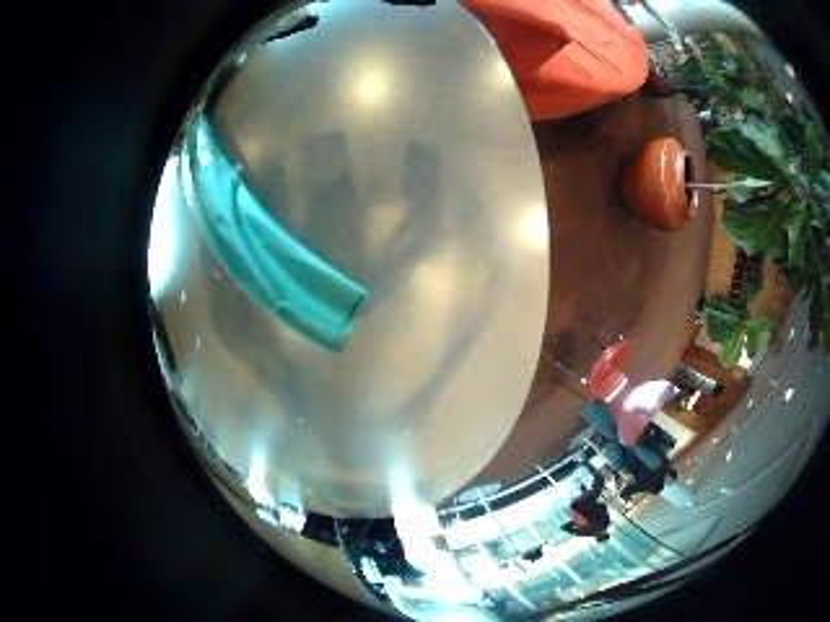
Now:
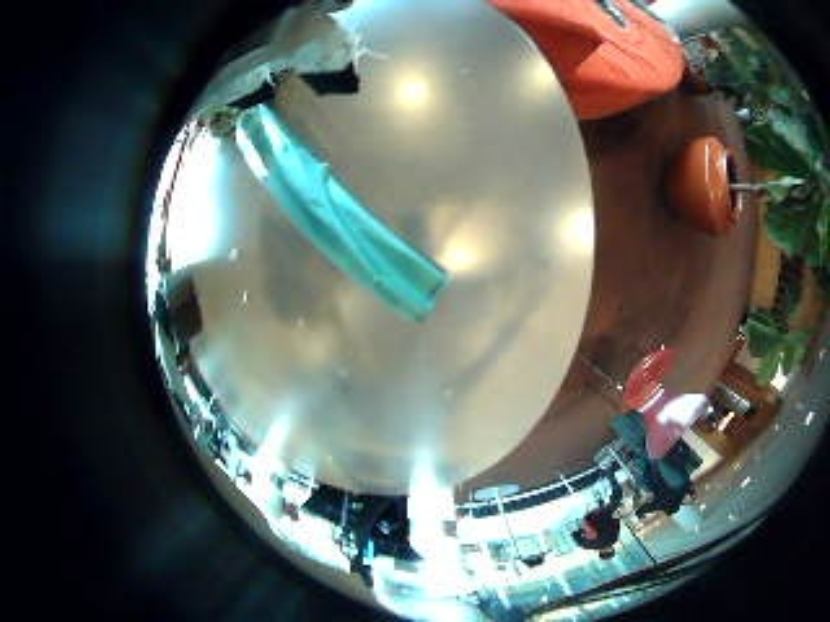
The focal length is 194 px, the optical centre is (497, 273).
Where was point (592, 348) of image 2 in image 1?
[554, 346]
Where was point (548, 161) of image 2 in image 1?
[500, 167]
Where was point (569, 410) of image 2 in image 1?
[538, 406]
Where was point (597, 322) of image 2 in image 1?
[557, 320]
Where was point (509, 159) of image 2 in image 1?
[457, 164]
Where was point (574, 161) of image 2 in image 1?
[529, 167]
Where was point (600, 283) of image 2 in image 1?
[558, 281]
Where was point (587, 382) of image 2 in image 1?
[553, 378]
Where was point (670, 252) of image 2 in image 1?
[625, 249]
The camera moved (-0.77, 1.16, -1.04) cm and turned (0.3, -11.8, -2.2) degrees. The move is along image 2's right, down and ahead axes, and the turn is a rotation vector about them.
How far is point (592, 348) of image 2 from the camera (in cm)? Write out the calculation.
Match in image 1: (554, 346)
Lens distortion: too large to triangulate
Depth ≈ 122.2 cm
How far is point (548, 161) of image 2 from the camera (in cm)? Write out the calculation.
Match in image 1: (500, 167)
Lens distortion: too large to triangulate
Depth ≈ 12.6 cm
